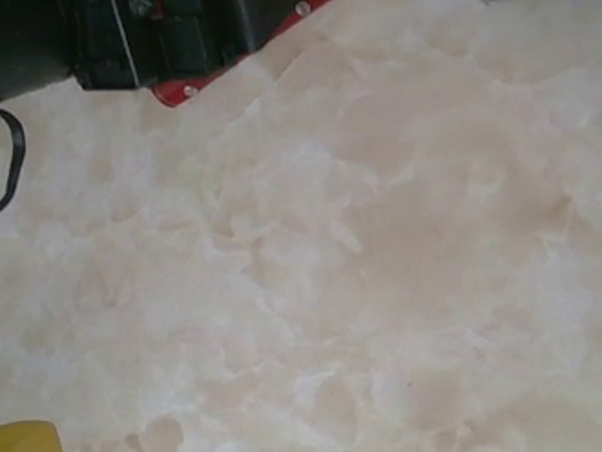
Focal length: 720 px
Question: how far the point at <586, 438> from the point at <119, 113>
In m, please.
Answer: 0.279 metres.

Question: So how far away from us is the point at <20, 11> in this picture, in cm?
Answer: 23.6 centimetres.

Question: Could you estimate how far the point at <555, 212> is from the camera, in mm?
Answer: 242 millimetres.

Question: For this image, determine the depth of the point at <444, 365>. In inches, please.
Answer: 10.4 inches.

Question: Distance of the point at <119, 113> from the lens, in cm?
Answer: 38.9 centimetres.

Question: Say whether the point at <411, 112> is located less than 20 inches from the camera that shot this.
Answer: Yes.

